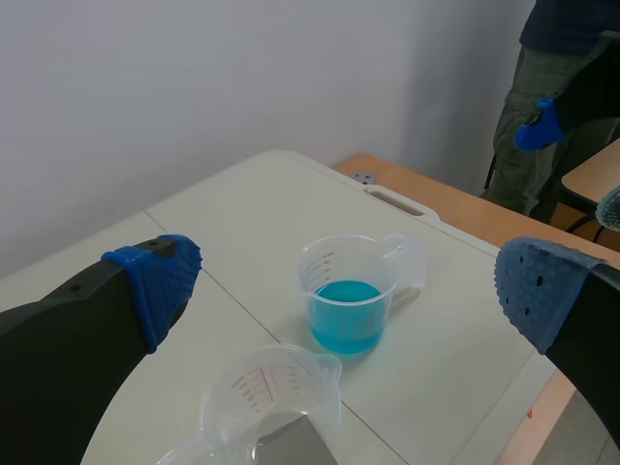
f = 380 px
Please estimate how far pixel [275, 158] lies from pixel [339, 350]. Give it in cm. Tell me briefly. Looks like 41.9 cm.
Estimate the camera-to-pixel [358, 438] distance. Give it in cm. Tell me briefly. 31.2 cm from the camera.
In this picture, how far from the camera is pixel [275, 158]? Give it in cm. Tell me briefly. Around 68.5 cm.
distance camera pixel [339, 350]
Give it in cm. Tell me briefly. It's 36.3 cm away.
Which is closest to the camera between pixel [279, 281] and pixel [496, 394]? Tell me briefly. Closer: pixel [496, 394]
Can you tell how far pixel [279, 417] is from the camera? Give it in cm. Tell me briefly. Estimated at 32.8 cm.
